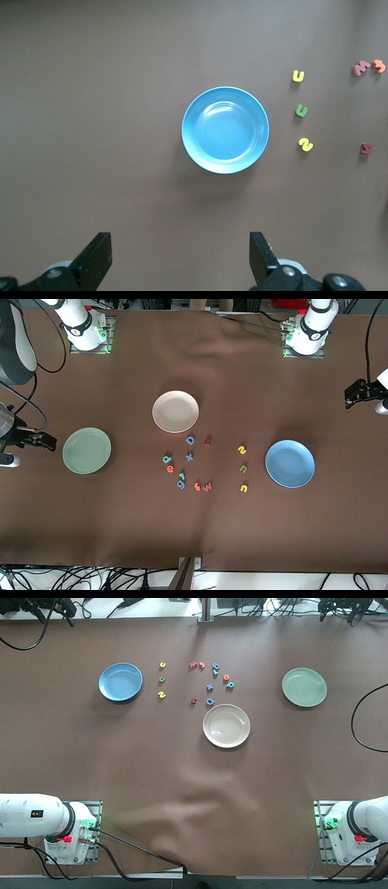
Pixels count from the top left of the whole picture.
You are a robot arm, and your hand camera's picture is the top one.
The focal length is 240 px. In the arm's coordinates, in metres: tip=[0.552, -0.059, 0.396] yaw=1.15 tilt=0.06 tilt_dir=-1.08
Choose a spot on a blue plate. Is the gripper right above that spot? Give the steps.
Blue plate: at (225, 129)
Going straight down, the gripper lands at: (197, 152)
Gap right in the image ≈ 0.067 m
Gap up in the image ≈ 0.050 m
Image right, in the arm's axes = (cos(yaw), sin(yaw)) = (cos(1.15), sin(1.15)) = (0.408, 0.913)
Image up, in the arm's axes = (-sin(yaw), cos(yaw)) = (-0.913, 0.408)
Move = gap right · image right + gap up · image up = 0.067 · (0.408, 0.913) + 0.050 · (-0.913, 0.408) = (-0.018, 0.082) m
Target = tip + move = (0.552, -0.059) + (-0.018, 0.082) = (0.534, 0.023) m
Distance to move = √((-0.018)² + 0.082²) = 0.084 m
Lined up (within 0.02 m)? 0.084 ≥ 0.02, so no
